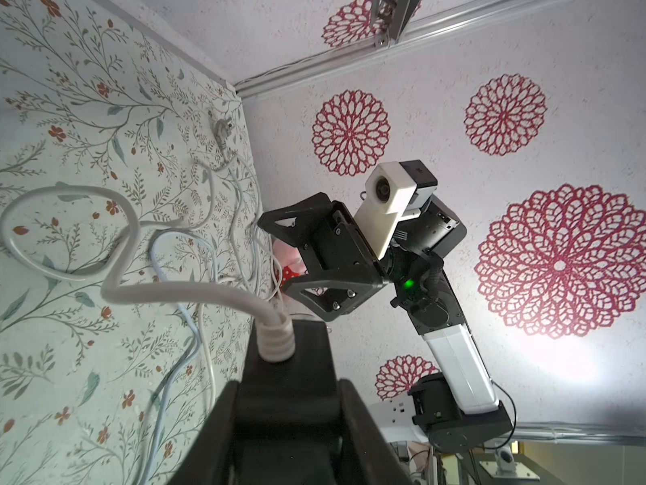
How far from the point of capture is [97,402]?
233 millimetres

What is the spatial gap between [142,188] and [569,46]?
902 millimetres

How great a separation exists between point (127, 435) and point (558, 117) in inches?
38.09

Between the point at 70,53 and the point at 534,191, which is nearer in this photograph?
the point at 70,53

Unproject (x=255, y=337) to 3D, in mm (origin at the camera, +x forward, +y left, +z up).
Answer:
(97, 25, -32)

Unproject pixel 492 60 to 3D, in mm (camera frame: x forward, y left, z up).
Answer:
(677, -392, 399)

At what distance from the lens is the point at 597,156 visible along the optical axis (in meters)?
0.690

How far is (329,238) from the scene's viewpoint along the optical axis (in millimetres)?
281

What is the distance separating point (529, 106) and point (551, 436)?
815mm

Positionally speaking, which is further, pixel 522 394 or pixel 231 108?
pixel 522 394

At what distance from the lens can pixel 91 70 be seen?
0.268m

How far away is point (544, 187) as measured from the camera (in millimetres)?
717

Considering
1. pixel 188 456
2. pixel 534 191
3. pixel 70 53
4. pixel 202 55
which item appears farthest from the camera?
pixel 534 191

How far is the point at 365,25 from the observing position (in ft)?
1.923

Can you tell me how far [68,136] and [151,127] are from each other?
12.0 cm

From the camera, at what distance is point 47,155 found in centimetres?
21.6

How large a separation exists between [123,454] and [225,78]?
2.224 feet

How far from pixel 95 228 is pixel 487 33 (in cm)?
85.5

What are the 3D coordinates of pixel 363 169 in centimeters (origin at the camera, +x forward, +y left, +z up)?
(76.9, -10.8, 19.1)

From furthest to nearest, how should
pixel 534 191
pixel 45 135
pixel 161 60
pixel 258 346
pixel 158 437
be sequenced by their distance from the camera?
pixel 534 191 → pixel 161 60 → pixel 158 437 → pixel 45 135 → pixel 258 346

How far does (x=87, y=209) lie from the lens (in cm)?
24.5

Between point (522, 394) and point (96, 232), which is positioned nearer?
point (96, 232)

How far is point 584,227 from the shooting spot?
72.2 cm
